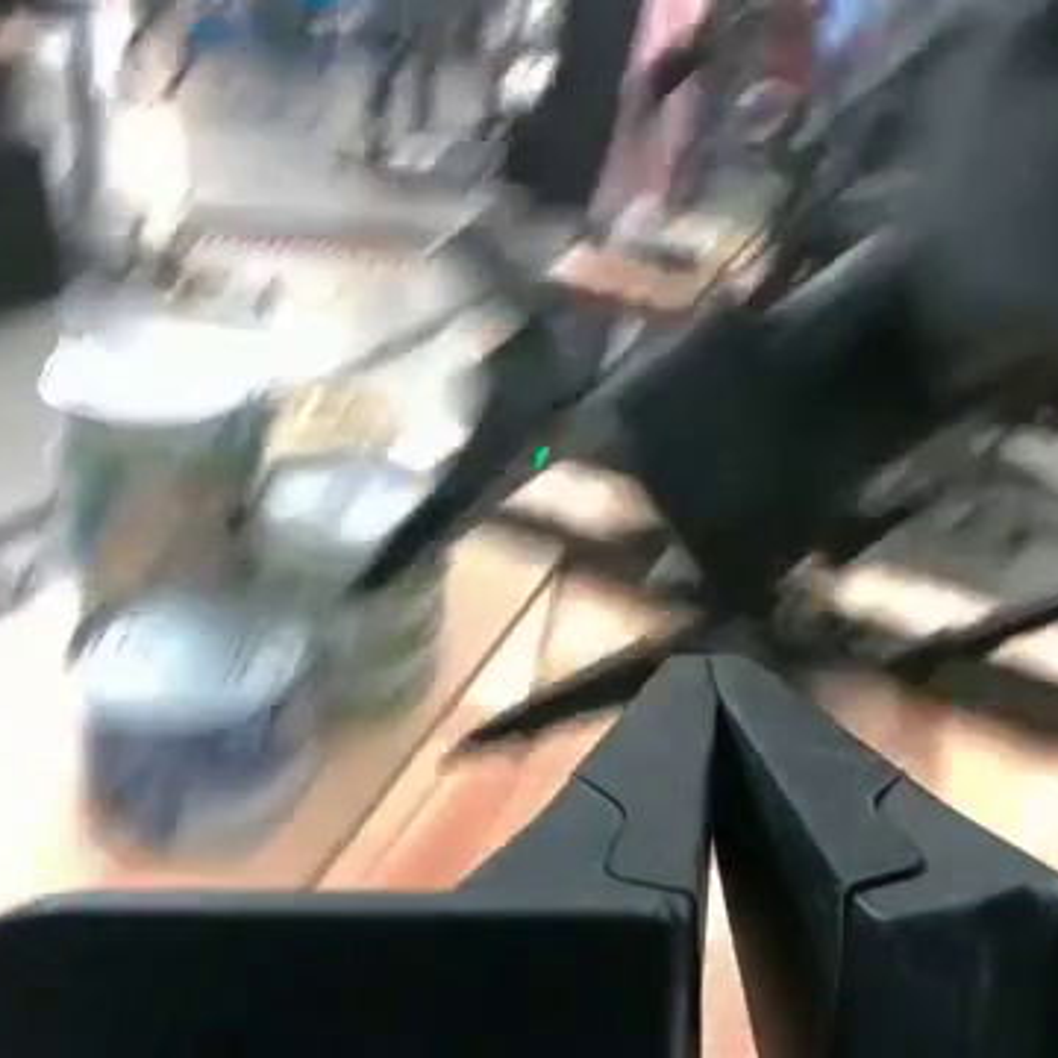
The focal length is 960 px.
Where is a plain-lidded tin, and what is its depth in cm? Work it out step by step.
Position in the image: (201, 686)
Endpoints: (86, 722), (315, 722)
Size in pixels = 315 - 86 = 229 px
True size ≈ 8.2 cm
Depth = focal length × true size / size in pixels = 960 × 8.2 / 229 = 34.4 cm
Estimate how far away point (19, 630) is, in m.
0.438
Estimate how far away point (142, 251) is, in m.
3.850
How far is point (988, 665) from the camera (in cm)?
81.5
